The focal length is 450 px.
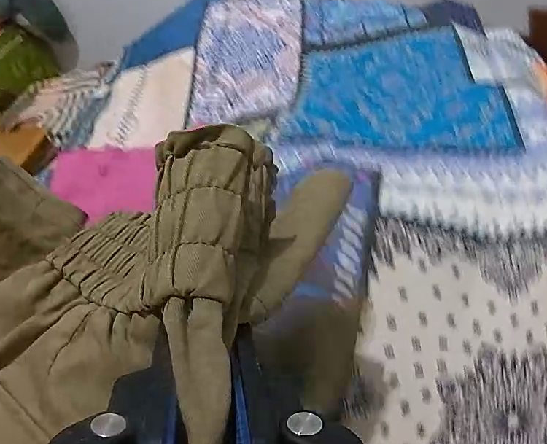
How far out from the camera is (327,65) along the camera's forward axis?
24.12 inches

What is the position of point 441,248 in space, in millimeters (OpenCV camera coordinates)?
(127, 19, 321)

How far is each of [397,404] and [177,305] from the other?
19.0 cm

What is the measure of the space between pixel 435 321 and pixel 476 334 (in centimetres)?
3.1

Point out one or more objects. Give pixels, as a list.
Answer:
- pants [36,320]

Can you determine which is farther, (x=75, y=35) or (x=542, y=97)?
(x=75, y=35)

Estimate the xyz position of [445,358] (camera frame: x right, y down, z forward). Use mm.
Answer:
(114, 86, 269)

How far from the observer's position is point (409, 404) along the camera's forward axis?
9.81 inches

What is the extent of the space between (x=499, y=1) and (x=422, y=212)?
4.619ft

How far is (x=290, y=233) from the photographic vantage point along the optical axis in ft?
0.482

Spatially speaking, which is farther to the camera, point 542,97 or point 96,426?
point 542,97

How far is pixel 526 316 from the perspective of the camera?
0.274 meters

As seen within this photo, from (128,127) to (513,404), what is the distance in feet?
2.026

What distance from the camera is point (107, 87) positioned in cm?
75.7

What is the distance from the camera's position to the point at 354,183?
1.211 feet

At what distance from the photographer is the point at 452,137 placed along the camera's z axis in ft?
1.387

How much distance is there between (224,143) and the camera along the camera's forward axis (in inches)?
5.78

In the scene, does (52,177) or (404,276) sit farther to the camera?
(52,177)
